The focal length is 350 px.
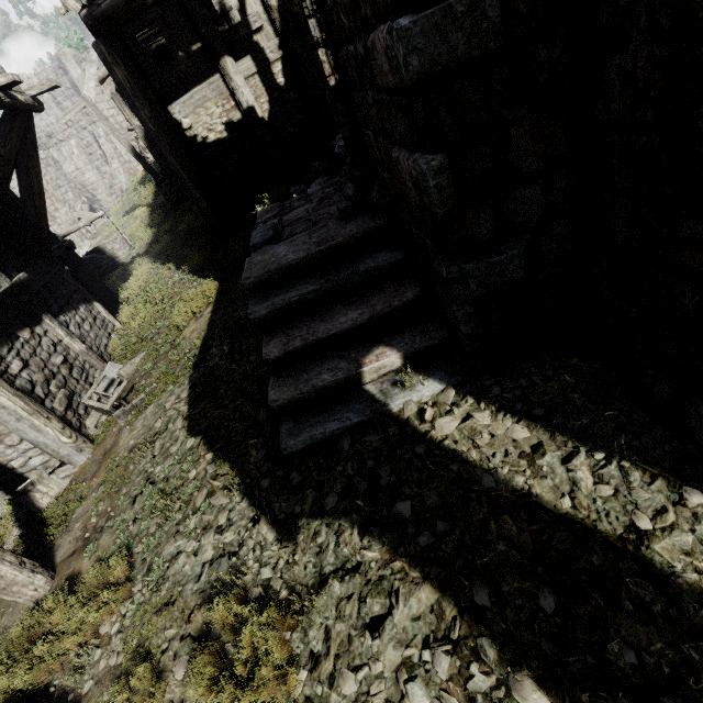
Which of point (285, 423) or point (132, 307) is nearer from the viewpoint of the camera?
point (285, 423)

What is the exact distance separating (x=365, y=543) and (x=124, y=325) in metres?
10.1

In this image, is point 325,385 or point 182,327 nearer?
point 325,385

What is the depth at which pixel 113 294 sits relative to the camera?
11766 millimetres

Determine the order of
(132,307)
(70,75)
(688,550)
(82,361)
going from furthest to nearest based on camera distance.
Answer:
(70,75), (132,307), (82,361), (688,550)

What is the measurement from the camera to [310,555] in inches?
134

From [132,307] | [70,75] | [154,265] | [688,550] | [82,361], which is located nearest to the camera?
[688,550]

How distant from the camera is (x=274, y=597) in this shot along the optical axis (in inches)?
129

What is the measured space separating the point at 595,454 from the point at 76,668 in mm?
5545

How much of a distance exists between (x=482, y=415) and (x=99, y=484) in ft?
19.4

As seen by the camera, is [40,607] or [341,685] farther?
[40,607]

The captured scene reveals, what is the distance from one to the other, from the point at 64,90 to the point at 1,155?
38085mm

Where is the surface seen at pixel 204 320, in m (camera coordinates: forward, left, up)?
(7.82, 3.26, 0.70)

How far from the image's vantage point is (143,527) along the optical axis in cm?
453

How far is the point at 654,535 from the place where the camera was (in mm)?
2461

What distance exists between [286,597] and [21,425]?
5319 millimetres

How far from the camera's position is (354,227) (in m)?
4.88

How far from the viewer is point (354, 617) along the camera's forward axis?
9.52 feet

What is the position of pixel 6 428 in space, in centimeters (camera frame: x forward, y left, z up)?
(557, 548, -123)

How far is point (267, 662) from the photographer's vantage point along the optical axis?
274 centimetres

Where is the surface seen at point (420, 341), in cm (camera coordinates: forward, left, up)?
(418, -82, 12)

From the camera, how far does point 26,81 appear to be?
30828 millimetres

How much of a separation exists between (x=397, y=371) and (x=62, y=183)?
113 feet
